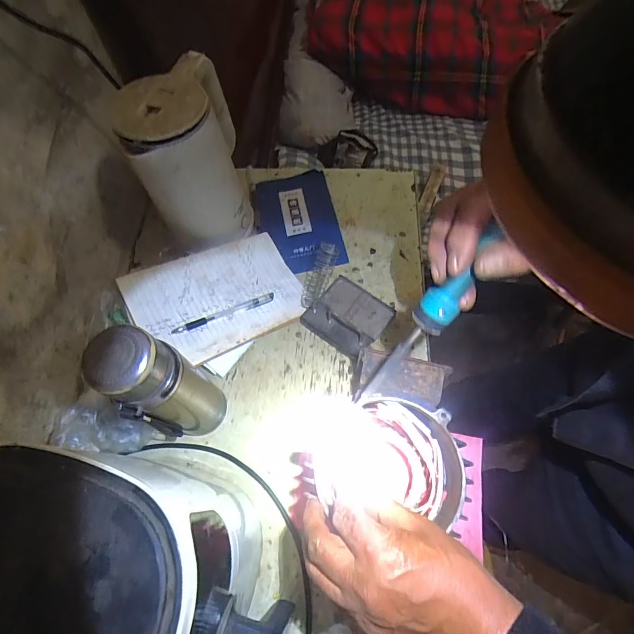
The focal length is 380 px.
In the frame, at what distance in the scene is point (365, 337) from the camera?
0.55 metres

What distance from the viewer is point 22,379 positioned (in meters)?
0.44

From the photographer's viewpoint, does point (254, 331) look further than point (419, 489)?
Yes

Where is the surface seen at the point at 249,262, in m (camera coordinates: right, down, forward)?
(-0.110, -0.088, 0.611)

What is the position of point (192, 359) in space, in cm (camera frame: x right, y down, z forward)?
(-17.1, 5.8, 51.9)

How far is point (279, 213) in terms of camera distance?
674mm

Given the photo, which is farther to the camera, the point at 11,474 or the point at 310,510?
the point at 310,510

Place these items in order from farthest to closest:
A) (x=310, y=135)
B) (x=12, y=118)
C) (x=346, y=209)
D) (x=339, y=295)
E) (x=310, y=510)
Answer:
(x=310, y=135) → (x=346, y=209) → (x=339, y=295) → (x=12, y=118) → (x=310, y=510)

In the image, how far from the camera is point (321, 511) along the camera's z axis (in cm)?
33.2

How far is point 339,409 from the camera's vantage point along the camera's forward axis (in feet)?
1.74

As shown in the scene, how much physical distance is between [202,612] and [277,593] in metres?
0.23

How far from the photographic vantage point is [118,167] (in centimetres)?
60.5

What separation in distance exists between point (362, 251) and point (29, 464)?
50.5 centimetres

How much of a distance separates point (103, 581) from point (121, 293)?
0.39 metres

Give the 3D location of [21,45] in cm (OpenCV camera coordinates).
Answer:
(-32.4, -29.7, 41.3)

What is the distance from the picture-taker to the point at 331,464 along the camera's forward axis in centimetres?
50.8

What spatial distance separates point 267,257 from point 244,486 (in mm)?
345

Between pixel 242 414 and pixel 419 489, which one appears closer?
pixel 419 489

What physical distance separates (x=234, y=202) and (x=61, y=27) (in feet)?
1.01

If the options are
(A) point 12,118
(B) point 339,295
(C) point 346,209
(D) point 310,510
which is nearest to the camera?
(D) point 310,510

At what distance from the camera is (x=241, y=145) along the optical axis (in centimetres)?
107.3

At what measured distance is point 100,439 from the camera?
1.577 feet

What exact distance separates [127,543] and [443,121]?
4.254 feet
